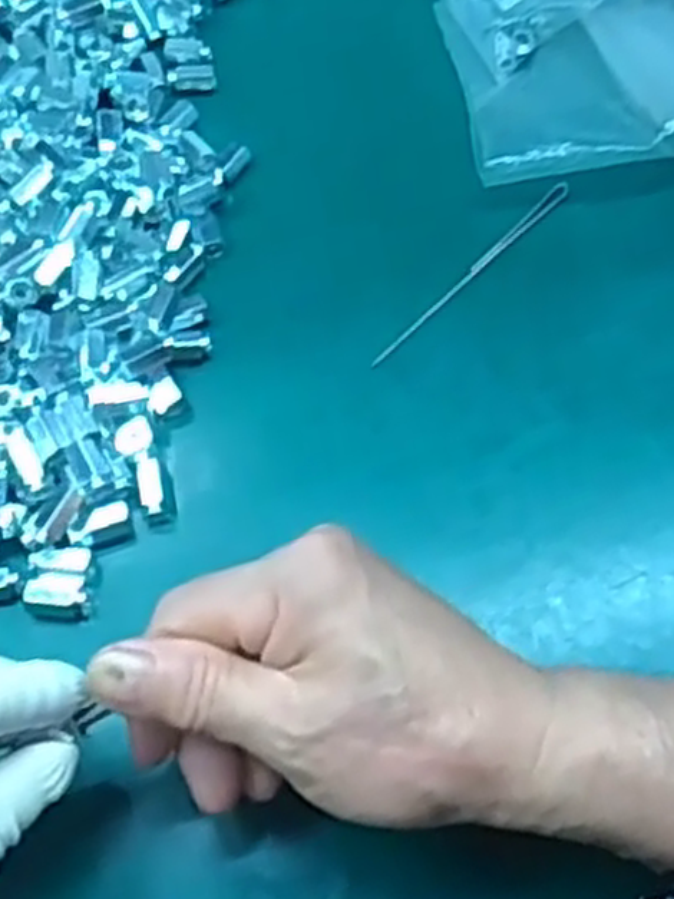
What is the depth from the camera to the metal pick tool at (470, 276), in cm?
46.4
